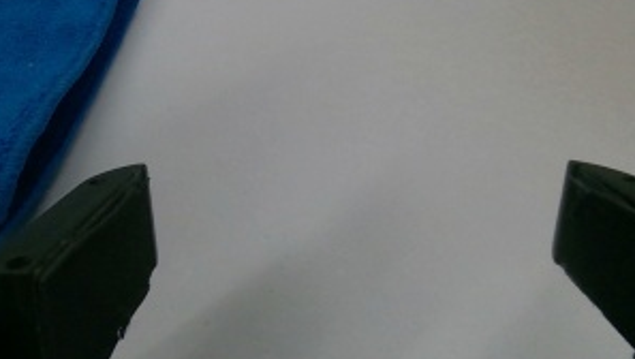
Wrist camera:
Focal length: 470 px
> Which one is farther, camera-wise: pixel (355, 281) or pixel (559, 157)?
pixel (559, 157)
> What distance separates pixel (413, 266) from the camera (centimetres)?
15.6
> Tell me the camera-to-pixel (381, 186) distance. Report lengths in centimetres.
17.2
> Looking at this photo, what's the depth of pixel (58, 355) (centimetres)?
6.4
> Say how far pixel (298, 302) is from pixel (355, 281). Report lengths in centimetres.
2.0
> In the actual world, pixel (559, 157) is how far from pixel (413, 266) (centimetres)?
8.3
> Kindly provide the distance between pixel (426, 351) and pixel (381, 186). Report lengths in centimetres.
5.8
